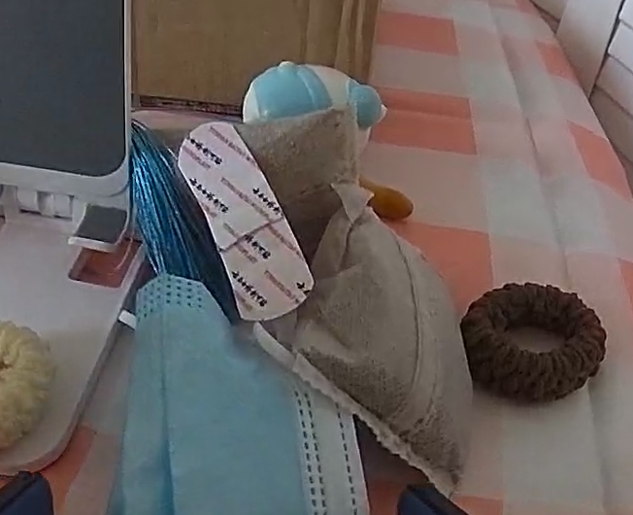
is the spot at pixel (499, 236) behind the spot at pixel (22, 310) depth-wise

Yes.

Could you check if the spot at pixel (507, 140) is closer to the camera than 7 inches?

No.

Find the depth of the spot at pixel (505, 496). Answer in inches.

7.1 inches.

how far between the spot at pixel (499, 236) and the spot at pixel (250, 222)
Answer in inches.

4.6 inches.

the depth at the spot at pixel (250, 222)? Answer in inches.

7.5 inches.

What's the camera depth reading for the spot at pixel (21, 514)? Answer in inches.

4.2 inches.

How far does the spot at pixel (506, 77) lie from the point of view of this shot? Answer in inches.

15.3 inches.

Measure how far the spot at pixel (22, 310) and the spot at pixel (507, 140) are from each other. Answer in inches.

9.0 inches.

